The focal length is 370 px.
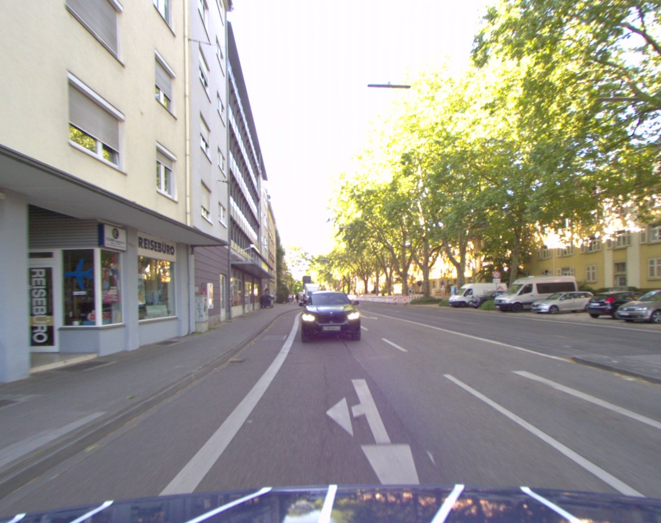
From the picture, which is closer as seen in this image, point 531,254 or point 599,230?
point 599,230

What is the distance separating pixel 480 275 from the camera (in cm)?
4903

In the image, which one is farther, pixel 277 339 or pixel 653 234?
pixel 653 234

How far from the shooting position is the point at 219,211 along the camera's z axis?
63.7 ft

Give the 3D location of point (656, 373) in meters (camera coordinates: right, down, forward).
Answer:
(6.12, 2.10, 6.80)

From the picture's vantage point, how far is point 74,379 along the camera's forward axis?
22.5 feet

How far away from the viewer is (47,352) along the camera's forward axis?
8439 millimetres

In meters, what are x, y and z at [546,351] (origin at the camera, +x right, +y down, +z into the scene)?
(5.54, 2.33, 9.35)

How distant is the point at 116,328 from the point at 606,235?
41.0 meters

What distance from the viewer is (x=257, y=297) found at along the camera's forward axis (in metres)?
36.0

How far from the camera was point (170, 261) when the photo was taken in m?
12.0

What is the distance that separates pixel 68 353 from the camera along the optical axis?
8386mm

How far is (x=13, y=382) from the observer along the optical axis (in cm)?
607

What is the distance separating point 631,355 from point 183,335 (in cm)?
1265

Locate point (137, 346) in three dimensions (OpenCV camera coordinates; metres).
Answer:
(-5.10, 2.27, 9.74)

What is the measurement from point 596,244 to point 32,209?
143 ft

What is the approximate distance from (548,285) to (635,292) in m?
7.85

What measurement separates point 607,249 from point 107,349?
41.2 m

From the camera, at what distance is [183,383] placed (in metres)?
6.75

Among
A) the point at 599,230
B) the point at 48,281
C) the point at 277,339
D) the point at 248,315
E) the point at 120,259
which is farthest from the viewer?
the point at 599,230

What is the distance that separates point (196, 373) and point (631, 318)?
19325mm

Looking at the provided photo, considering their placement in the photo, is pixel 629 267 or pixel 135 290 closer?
pixel 135 290

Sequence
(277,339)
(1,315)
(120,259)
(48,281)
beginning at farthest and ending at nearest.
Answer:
(277,339), (120,259), (48,281), (1,315)
